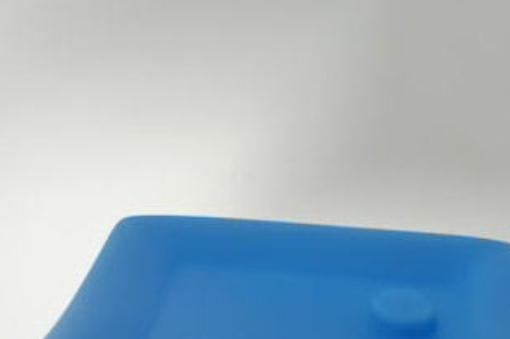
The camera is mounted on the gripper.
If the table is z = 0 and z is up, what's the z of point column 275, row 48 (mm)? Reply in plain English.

Relative to the table, the height of point column 275, row 48 is 0 millimetres.

